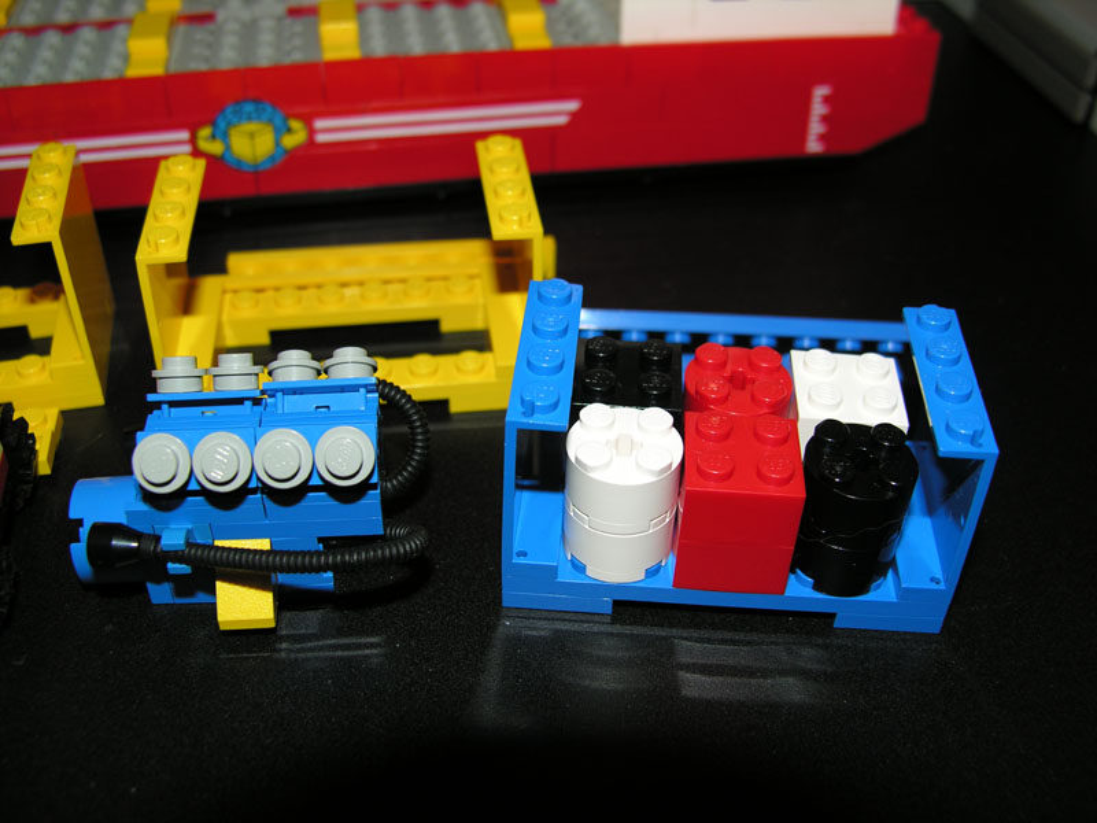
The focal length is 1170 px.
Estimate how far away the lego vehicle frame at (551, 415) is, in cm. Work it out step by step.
Edge pixels: (504, 454), (998, 454)
Physical size ≈ 7.3 cm
Apparent size = 998 − 504 = 494 px
Depth = focal length × physical size / apparent size = 1170 × 7.3 / 494 = 17.3 cm
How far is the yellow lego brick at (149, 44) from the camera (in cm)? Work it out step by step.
Edge pixels: (152, 11), (143, 77)
Physical size ≈ 1.5 cm
Apparent size = √((152 − 143)² + (77 − 11)²) = 67 px
Depth = focal length × physical size / apparent size = 1170 × 1.5 / 67 = 26.2 cm
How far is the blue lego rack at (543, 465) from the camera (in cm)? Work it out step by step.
Edge pixels: (503, 453), (998, 453)
Physical size ≈ 7.3 cm
Apparent size = 998 − 503 = 495 px
Depth = focal length × physical size / apparent size = 1170 × 7.3 / 495 = 17.3 cm
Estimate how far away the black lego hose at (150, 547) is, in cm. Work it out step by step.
Edge pixels: (91, 567), (417, 403)
Physical size ≈ 5.1 cm
Apparent size = √((417 − 91)² + (567 − 403)²) = 365 px
Depth = focal length × physical size / apparent size = 1170 × 5.1 / 365 = 16.3 cm
